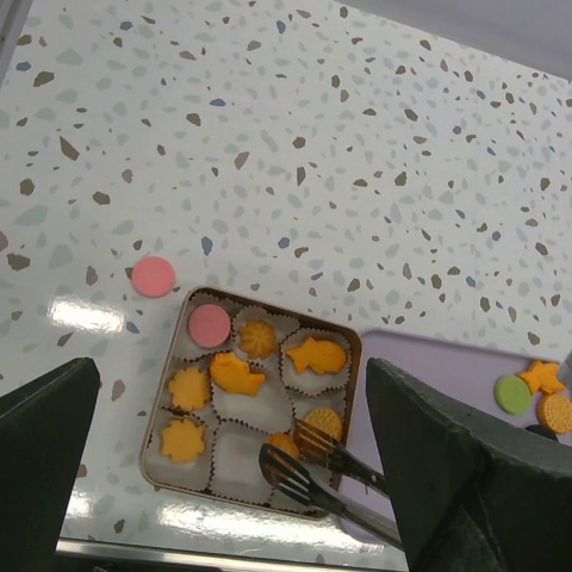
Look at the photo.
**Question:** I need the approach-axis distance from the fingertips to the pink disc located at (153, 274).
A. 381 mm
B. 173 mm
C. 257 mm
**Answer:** C.

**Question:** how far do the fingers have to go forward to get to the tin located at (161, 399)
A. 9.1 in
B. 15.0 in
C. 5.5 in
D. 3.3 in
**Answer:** C.

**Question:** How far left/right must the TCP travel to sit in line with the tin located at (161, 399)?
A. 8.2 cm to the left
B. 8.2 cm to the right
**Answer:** A.

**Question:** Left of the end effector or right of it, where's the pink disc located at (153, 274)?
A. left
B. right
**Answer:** A.

